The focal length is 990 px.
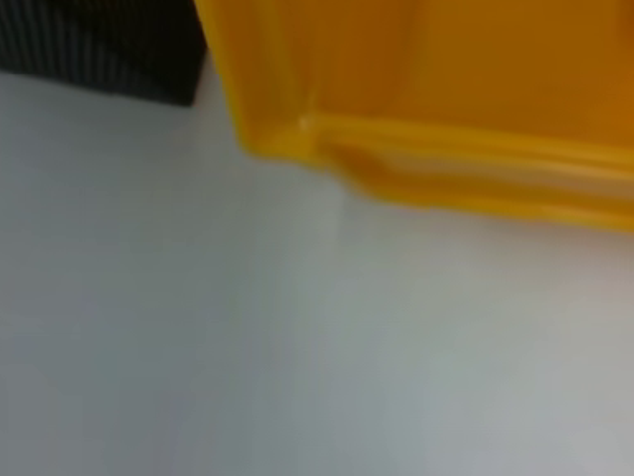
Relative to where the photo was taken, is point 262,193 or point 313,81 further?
point 262,193

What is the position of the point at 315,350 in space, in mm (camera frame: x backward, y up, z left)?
(-235, -27, 0)

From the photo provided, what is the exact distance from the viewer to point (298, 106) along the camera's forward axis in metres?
0.179

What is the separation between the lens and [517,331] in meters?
0.222

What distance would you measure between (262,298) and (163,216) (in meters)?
0.035

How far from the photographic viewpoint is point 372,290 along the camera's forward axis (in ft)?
0.768

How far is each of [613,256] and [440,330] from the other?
42mm

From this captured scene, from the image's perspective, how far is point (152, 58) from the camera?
23.4cm

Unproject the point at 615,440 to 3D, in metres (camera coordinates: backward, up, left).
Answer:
(-0.212, -0.043, -0.064)

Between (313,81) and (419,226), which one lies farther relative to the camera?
(419,226)

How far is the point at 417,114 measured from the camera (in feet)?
0.763

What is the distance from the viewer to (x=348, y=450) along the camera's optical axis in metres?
0.229

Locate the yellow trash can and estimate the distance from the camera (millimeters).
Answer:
[422, 10], 236 millimeters

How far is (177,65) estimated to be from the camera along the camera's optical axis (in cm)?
24.5

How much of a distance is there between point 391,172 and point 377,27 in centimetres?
3.8

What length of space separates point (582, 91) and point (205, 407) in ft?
0.377

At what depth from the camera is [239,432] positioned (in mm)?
237
